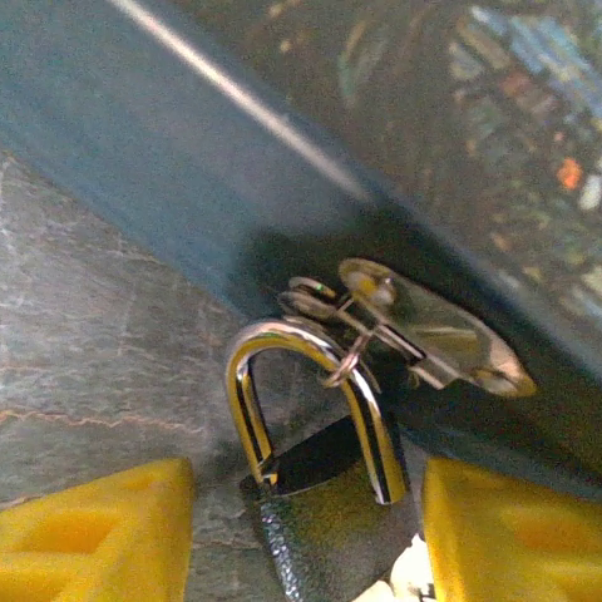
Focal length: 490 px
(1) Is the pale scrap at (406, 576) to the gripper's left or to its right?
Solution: Easy: right.
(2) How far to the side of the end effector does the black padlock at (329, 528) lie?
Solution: About 0.003 meters right.
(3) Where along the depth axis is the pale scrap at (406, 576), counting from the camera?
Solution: Looks like 0.098 meters.
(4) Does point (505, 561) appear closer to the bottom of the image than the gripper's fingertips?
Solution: Yes.
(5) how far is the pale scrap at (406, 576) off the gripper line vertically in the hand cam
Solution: Just 0.021 meters down.
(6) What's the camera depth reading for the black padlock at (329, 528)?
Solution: The depth is 0.086 meters.
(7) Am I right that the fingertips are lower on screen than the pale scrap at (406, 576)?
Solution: No.
